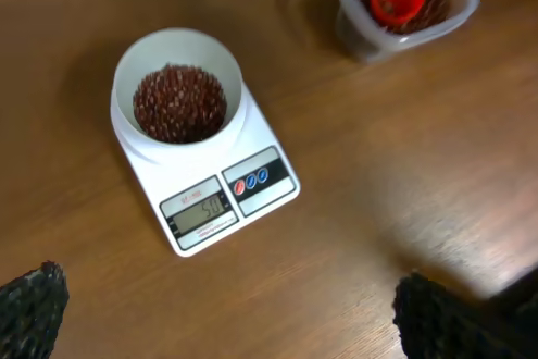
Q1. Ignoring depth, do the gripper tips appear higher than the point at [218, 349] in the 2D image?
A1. Yes.

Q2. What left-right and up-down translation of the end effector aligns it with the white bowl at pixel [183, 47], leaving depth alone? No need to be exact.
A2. Adjust 6 centimeters left and 2 centimeters up.

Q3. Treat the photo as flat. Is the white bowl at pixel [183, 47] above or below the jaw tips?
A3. The white bowl at pixel [183, 47] appears above the jaw tips in the photo.

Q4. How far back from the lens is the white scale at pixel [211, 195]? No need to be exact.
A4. The white scale at pixel [211, 195] sits about 37 centimeters away.

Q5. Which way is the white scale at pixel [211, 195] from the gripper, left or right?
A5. The answer is left.

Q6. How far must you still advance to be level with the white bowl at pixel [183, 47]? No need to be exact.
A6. Something like 30 centimeters.

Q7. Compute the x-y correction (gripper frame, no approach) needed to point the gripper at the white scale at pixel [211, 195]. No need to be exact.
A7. To center the white scale at pixel [211, 195] on the tool axis, the gripper moves 3 centimeters left and 12 centimeters down.

